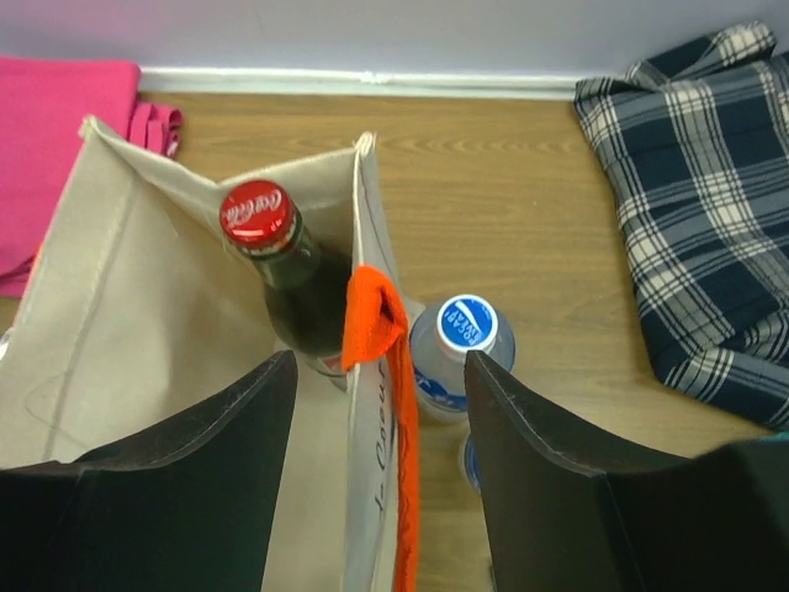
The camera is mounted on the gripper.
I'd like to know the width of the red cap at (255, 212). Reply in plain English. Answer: I'd estimate 27 millimeters.
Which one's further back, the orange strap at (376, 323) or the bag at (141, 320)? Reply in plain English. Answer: My answer is the bag.
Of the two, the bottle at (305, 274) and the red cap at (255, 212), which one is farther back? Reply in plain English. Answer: The bottle is deeper.
